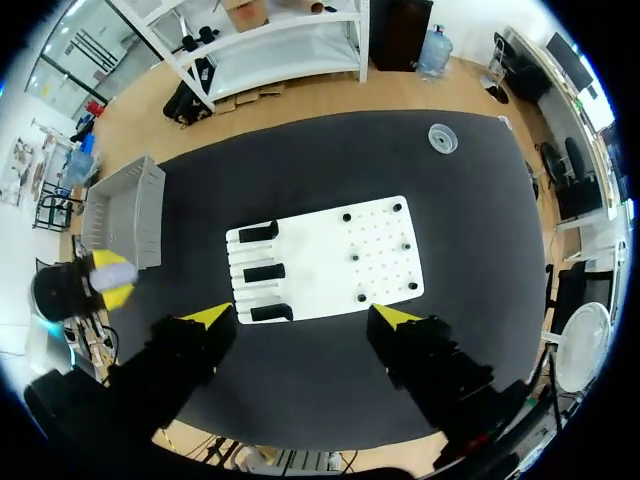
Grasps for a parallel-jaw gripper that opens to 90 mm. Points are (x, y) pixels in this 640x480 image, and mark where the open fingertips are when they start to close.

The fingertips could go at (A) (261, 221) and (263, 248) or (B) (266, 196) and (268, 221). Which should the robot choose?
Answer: A

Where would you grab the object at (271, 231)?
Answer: [[260, 221], [264, 247]]

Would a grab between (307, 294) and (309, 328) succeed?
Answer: No

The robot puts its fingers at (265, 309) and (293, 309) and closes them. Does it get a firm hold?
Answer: No

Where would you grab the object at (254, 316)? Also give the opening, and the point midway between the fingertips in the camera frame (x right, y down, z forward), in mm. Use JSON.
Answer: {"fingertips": [[273, 296], [278, 322]], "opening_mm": 42, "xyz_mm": [-48, 117, 305]}

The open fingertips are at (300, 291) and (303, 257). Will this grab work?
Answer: No

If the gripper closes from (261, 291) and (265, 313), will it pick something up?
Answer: No

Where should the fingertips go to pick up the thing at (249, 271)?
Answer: [[266, 259], [270, 286]]

